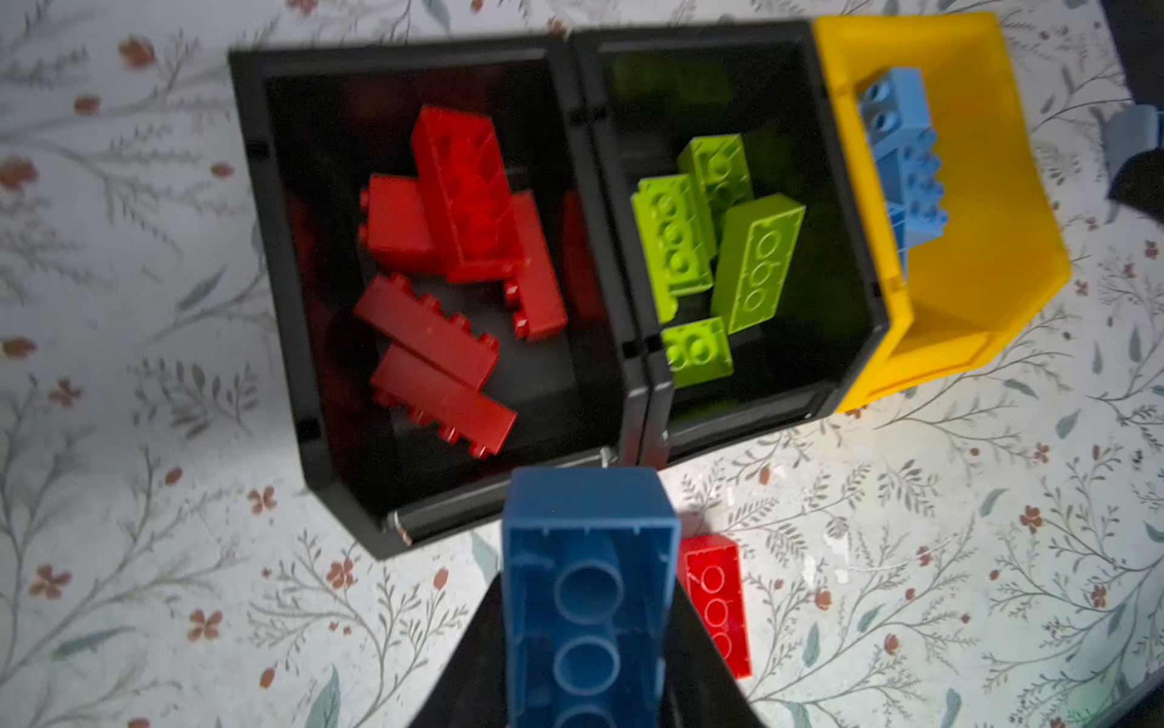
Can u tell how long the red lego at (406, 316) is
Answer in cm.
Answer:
6.3
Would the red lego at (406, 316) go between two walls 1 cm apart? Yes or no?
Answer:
No.
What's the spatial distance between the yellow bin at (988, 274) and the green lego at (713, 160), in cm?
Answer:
16.5
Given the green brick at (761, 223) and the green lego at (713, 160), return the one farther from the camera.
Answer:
green lego
